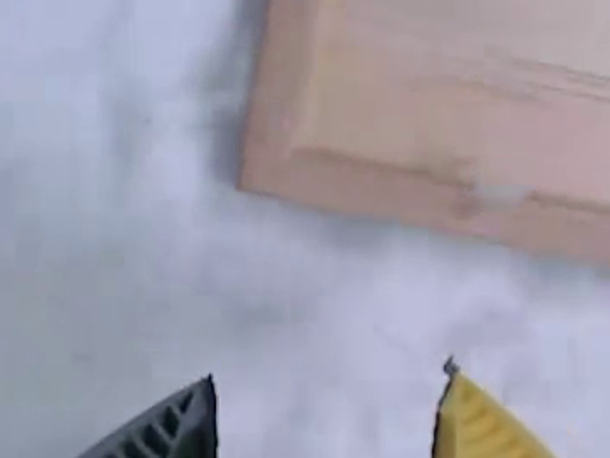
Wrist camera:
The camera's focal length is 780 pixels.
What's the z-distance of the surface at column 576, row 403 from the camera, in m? roughly 0.152 m
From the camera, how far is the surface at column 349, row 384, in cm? roughly 15.0 cm
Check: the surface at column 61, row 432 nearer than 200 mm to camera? yes
